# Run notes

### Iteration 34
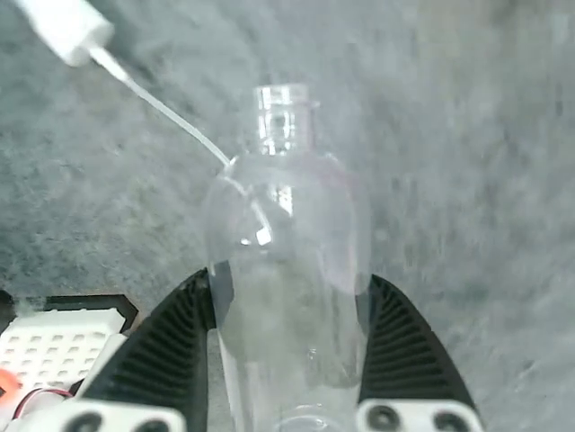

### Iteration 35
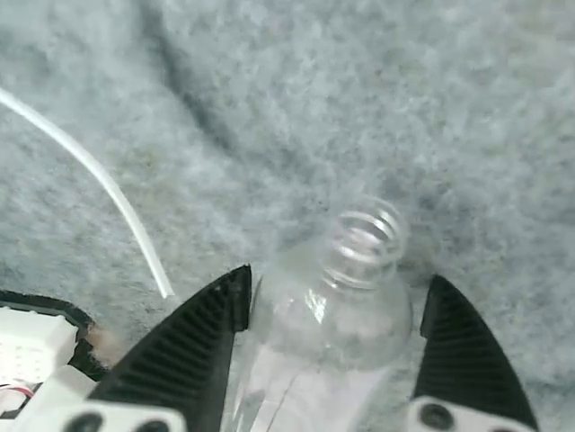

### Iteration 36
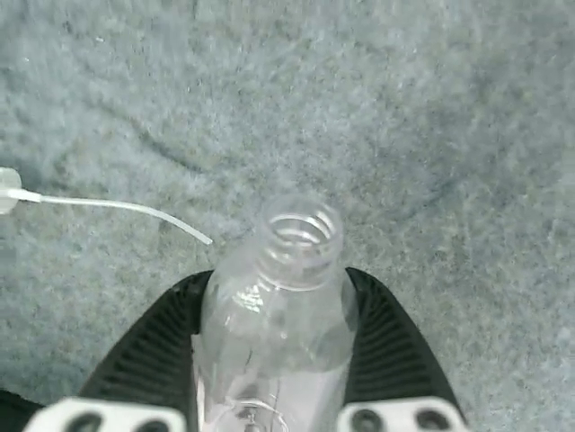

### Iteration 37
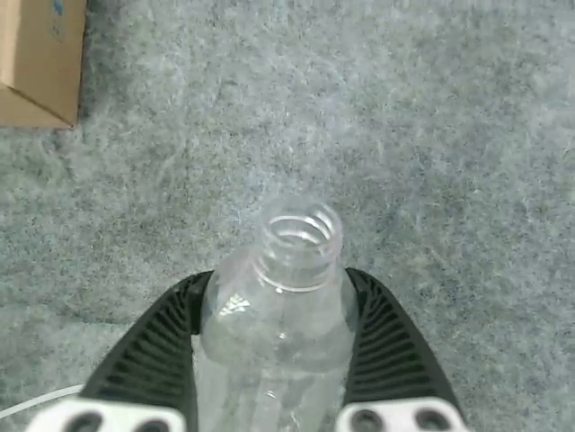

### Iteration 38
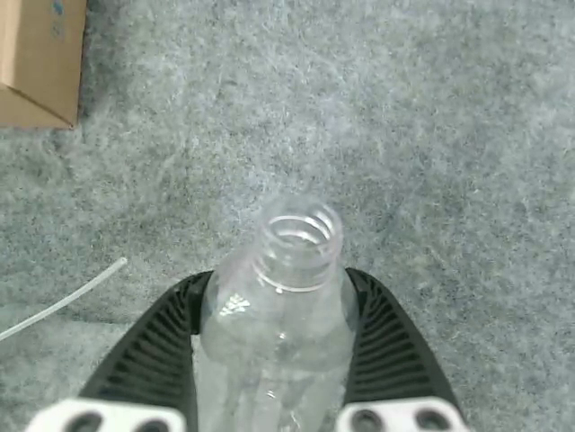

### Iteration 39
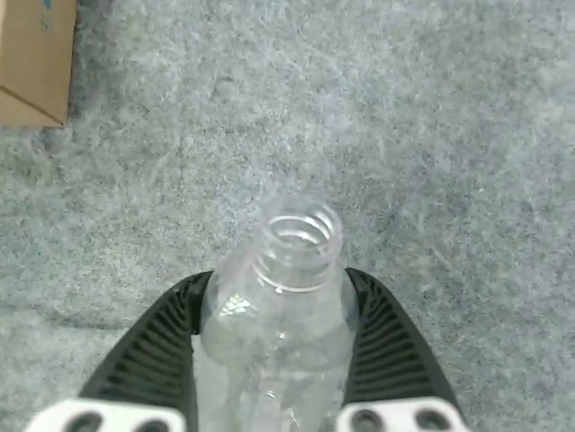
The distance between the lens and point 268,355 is 12 centimetres.
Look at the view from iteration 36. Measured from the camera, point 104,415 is 7 centimetres away.
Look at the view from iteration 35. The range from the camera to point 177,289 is 15 centimetres.
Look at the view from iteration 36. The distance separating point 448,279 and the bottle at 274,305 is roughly 15 centimetres.
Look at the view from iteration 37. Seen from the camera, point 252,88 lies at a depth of 20 centimetres.
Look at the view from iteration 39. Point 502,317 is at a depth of 19 centimetres.
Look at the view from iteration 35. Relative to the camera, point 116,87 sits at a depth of 11 centimetres.
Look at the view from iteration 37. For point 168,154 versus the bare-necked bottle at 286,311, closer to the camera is the bare-necked bottle at 286,311.
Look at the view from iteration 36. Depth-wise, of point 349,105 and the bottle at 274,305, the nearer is the bottle at 274,305.
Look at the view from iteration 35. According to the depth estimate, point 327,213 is 11 centimetres from the camera.
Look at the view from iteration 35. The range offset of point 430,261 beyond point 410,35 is 3 centimetres.
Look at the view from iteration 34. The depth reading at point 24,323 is 21 centimetres.
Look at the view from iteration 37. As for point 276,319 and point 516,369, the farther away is point 516,369.
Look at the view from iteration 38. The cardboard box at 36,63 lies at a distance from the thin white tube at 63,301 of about 11 centimetres.
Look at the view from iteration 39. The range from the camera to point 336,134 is 19 centimetres.
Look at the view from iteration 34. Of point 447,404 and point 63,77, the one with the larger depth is point 63,77.
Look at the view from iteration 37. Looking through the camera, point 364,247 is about 20 centimetres away.
